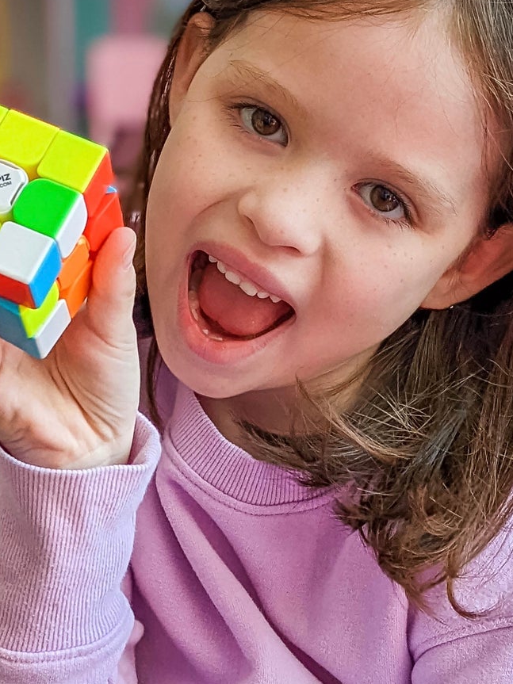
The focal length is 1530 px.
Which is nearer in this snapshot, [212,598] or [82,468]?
[82,468]

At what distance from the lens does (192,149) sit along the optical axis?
2.41 feet

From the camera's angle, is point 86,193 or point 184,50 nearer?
point 86,193

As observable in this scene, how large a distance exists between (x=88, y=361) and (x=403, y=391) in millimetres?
219

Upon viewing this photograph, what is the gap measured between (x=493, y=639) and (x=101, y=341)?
0.24 m

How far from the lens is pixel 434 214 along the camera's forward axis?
73cm

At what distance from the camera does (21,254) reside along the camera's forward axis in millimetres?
595

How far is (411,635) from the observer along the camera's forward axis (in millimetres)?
750

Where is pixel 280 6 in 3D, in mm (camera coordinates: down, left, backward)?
(-157, -11, -740)

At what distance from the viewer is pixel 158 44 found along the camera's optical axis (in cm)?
211

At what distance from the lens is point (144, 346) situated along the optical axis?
2.77ft

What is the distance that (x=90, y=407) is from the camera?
2.17ft

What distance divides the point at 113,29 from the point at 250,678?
1746mm

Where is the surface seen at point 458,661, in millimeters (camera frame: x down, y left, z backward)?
(151, -96, -724)

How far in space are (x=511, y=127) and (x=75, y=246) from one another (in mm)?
227

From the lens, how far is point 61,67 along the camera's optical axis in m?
2.13

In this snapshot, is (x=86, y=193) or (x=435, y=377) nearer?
(x=86, y=193)

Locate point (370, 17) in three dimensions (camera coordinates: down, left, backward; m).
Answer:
(-0.15, -0.05, -0.71)

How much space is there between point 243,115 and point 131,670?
28cm

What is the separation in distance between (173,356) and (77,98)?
1536mm

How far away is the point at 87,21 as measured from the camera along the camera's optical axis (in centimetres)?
239
